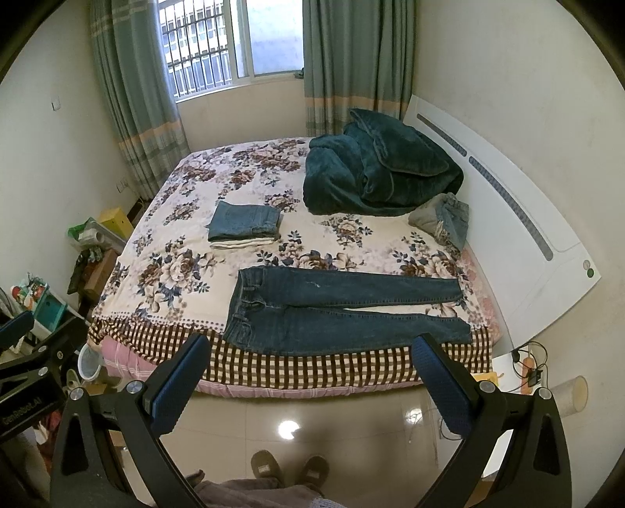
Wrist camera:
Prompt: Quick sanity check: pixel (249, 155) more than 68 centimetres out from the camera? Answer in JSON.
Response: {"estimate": true}

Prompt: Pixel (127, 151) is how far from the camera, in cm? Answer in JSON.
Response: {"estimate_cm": 159.2}

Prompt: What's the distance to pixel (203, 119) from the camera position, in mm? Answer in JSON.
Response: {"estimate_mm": 1675}

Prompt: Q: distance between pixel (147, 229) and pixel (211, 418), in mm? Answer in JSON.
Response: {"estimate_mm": 1053}

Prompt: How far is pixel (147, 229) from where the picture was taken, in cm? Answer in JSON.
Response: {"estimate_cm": 110.0}

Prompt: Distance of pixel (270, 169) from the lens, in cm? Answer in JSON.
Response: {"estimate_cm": 136.1}

